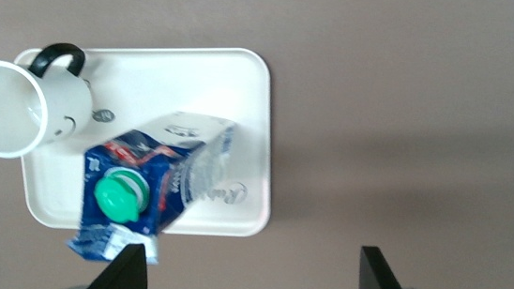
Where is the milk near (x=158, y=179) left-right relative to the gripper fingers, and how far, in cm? Left 7.1 centimetres
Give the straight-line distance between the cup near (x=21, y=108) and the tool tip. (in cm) ~39.3 centimetres
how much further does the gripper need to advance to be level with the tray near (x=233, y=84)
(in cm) ~26.2 centimetres
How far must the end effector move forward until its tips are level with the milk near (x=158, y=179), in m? ~0.082 metres
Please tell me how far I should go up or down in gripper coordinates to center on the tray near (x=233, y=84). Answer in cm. Up 7.4 centimetres
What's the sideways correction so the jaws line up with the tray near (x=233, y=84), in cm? Left 4.1 centimetres
